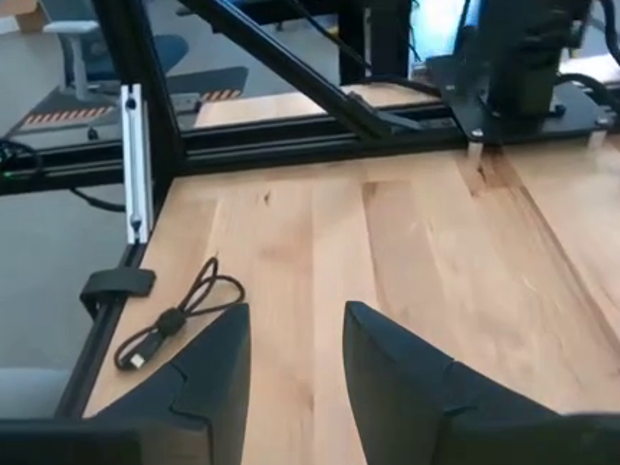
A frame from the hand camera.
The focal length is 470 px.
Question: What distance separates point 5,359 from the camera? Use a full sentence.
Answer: The z-distance from the camera to point 5,359 is 132.7 cm.

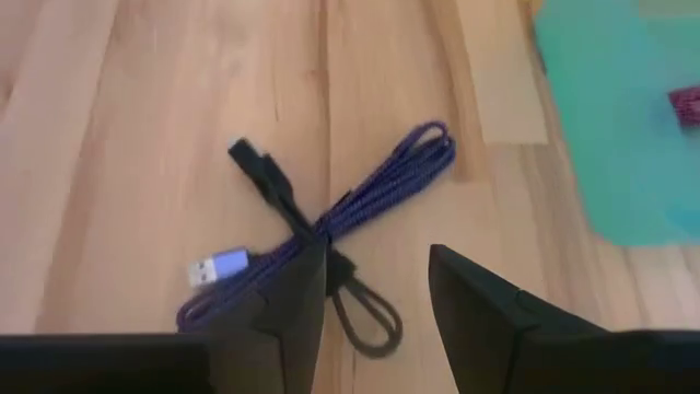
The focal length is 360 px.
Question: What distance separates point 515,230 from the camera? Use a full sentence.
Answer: The z-distance from the camera to point 515,230 is 19.4 cm.

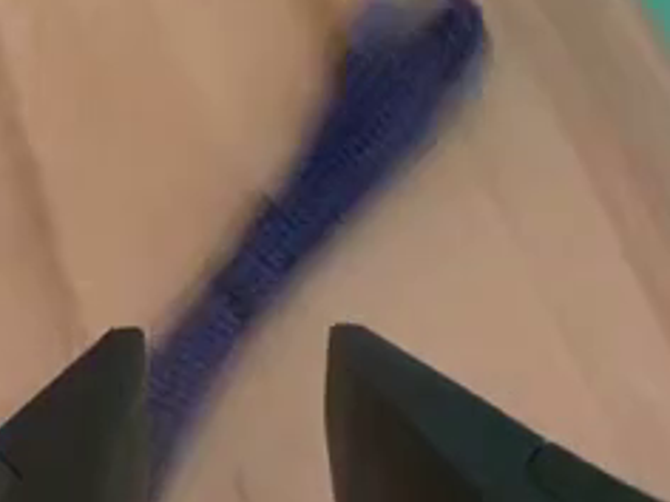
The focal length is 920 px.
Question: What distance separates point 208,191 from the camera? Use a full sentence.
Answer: The z-distance from the camera to point 208,191 is 20.3 cm.

